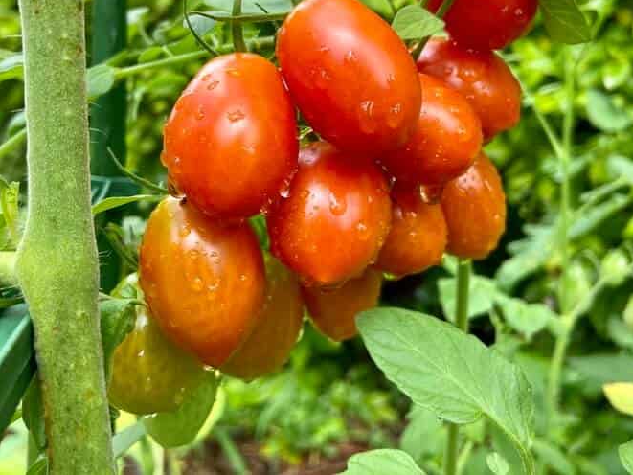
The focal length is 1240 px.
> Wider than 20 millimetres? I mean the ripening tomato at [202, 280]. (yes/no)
Yes.
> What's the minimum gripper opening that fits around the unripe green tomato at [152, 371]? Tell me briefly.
Probably around 22 millimetres.
